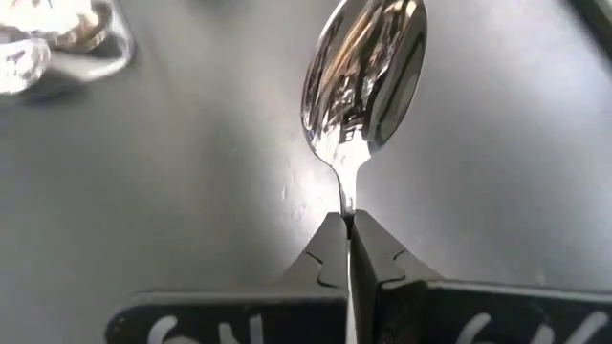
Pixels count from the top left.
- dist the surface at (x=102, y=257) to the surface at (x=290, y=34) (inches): 9.8
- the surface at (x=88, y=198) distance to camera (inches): 9.2
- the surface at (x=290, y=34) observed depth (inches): 11.8
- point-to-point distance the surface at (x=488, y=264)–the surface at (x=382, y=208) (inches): 4.1
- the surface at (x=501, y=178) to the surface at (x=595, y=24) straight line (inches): 9.8
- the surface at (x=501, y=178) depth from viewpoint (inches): 11.5
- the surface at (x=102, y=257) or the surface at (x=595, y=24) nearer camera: surface at (x=102, y=257)
